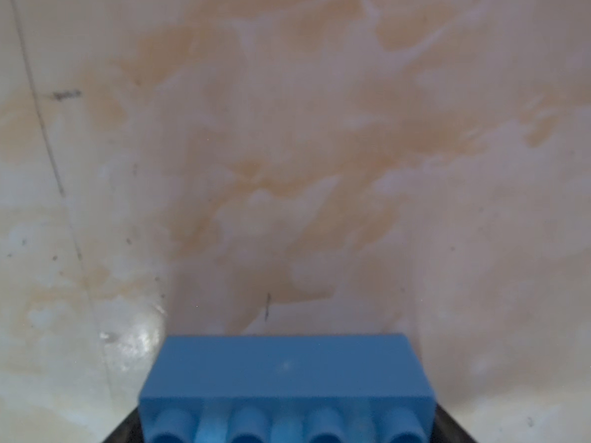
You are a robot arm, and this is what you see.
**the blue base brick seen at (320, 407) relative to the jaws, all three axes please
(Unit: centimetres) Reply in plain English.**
In the end effector's own frame, reaching the blue base brick takes a move of 0.7 cm right, 2.3 cm up and 1.4 cm back.

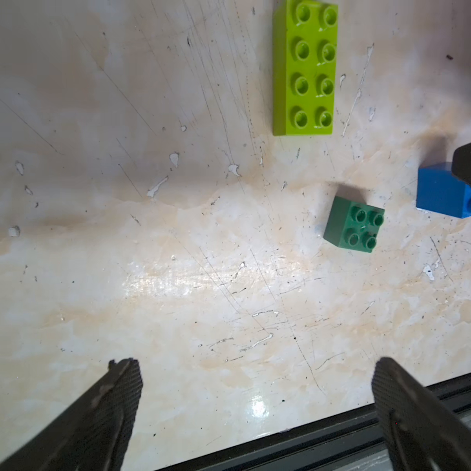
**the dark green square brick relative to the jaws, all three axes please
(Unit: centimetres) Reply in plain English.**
In the end effector's own frame, reaching the dark green square brick takes a move of 7.0 cm right, 1.1 cm up and 9.9 cm forward.

